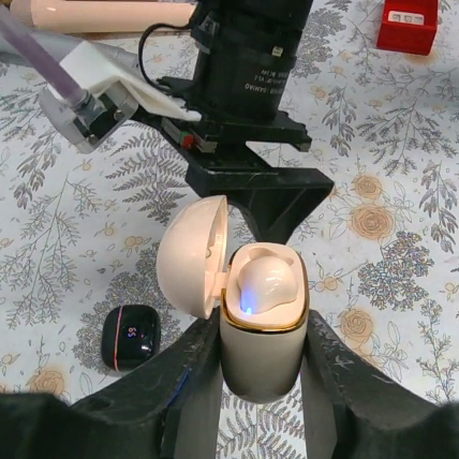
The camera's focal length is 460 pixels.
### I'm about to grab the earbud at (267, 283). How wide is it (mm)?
14 mm

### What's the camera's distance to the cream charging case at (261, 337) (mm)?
108 mm

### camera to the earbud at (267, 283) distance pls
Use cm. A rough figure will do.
11 cm

